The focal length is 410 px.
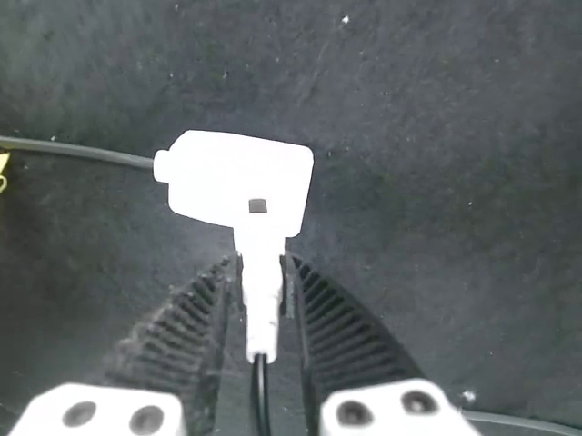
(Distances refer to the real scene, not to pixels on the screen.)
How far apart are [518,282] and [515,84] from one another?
0.087 metres

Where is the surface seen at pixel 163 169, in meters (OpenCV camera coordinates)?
(-0.045, -0.015, 0.151)

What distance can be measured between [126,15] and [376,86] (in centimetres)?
8.5

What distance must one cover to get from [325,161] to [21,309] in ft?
0.543

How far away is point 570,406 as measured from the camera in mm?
216

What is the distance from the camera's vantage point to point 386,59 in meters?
0.137

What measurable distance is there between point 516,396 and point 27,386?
265mm

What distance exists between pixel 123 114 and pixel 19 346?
0.148 metres

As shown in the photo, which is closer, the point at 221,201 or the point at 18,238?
the point at 221,201

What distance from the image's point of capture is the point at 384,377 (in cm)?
8.3

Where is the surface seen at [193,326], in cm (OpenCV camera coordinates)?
(-2.2, 2.7, 9.7)

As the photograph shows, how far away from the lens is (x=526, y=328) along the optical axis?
0.628 feet

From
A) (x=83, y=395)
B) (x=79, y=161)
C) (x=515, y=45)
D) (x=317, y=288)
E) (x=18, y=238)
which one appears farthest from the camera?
(x=18, y=238)

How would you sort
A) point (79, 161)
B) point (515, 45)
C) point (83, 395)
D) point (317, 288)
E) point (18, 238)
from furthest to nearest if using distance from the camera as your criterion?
point (18, 238)
point (79, 161)
point (515, 45)
point (317, 288)
point (83, 395)

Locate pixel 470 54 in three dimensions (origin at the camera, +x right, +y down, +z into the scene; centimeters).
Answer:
(6.0, -5.1, 13.5)

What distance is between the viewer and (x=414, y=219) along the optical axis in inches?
6.55

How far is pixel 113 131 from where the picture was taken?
15.4 centimetres

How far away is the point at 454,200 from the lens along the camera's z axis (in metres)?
0.161

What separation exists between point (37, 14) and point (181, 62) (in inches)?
1.90

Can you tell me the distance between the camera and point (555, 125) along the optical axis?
0.475ft

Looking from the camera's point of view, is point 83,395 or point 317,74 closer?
point 83,395

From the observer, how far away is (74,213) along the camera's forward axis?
0.568 ft

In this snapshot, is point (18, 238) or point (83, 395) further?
point (18, 238)
